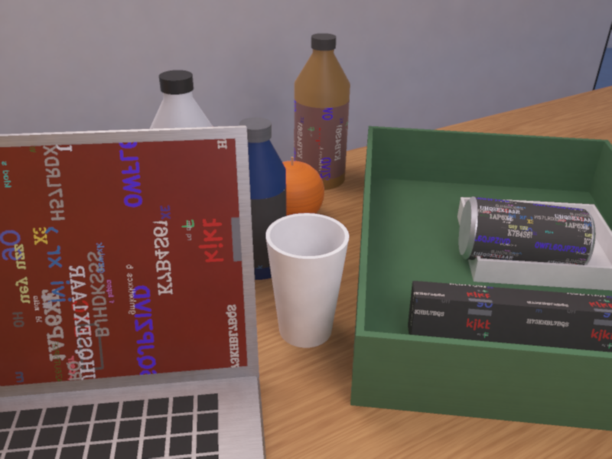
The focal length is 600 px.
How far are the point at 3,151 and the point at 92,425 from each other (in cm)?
21.2

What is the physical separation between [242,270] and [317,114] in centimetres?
31.4

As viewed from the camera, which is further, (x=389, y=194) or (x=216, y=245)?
(x=389, y=194)

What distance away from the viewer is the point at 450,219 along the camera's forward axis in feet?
2.37

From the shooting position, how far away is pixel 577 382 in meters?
0.44

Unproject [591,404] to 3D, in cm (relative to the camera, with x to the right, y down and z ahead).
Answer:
(21.5, 13.2, 45.2)

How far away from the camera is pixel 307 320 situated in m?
0.52

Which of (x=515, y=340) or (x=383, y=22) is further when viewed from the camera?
(x=383, y=22)

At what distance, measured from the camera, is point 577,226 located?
592 millimetres

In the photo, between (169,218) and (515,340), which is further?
(515,340)

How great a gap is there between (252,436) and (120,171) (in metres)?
0.22

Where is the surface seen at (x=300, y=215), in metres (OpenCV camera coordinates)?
(-0.005, -0.012, 0.527)

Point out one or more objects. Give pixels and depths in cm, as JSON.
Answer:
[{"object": "cup", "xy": [306, 276], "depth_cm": 48.3}, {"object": "can", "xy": [525, 232], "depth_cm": 59.2}, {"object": "bottle", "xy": [322, 112], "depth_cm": 72.7}]

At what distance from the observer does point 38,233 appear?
0.45 meters

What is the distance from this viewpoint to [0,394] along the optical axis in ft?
1.53

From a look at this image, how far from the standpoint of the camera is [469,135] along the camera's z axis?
76.3 centimetres

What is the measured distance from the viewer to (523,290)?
1.754 ft

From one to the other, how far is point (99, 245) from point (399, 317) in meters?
0.28
